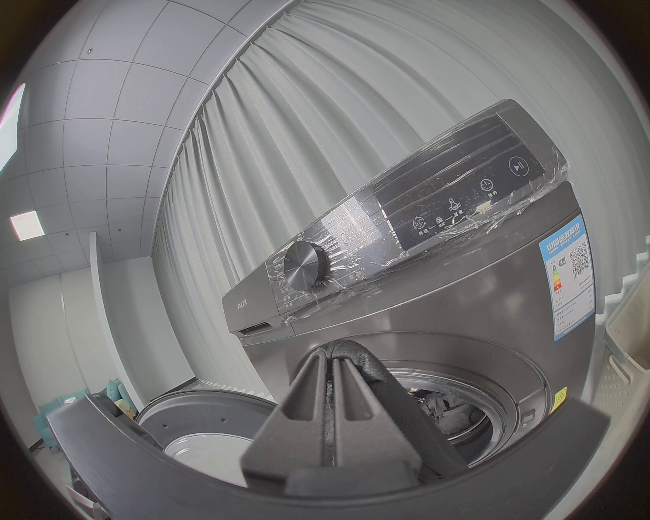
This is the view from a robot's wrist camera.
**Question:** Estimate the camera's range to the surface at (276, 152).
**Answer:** 92.3 centimeters

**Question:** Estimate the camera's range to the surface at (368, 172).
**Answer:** 66.3 centimeters

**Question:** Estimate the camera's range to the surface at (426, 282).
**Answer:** 15.2 centimeters

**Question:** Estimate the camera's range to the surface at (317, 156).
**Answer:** 80.6 centimeters

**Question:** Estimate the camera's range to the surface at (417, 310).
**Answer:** 16.1 centimeters

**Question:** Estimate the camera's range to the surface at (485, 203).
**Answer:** 11.0 centimeters

